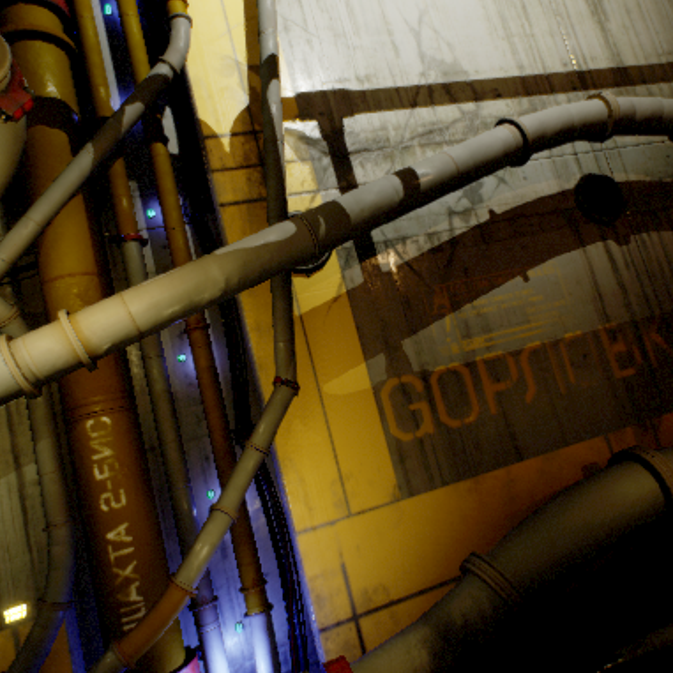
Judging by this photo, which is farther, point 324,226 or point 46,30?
point 46,30

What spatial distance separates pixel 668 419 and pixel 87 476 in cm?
752

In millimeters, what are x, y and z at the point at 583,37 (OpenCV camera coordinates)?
(4064, -4902, 8935)

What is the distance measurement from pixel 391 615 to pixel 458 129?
647cm

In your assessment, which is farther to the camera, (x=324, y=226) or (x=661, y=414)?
(x=661, y=414)

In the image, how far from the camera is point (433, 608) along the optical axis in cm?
582

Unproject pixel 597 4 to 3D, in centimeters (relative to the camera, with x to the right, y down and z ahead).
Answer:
(442, -560, 915)

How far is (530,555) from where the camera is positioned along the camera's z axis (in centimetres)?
582

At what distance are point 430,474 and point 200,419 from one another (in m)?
2.89

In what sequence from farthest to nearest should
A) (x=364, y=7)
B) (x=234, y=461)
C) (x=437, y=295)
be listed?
(x=364, y=7), (x=437, y=295), (x=234, y=461)

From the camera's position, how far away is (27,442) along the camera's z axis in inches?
241

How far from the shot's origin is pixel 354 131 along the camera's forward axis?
25.2ft

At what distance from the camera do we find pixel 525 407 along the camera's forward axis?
24.5ft

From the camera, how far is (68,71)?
6.92 metres

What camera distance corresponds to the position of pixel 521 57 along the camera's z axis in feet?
28.1

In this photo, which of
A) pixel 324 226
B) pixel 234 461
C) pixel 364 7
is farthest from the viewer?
pixel 364 7

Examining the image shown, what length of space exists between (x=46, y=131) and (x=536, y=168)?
6527 mm

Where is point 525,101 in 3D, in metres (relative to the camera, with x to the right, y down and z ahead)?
(2.91, -3.61, 8.42)

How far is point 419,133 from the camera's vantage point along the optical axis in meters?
7.90

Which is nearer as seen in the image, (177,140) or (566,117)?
(566,117)

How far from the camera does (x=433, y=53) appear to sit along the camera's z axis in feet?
27.0

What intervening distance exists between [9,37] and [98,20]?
4.73 feet

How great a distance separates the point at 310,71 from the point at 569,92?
416 centimetres
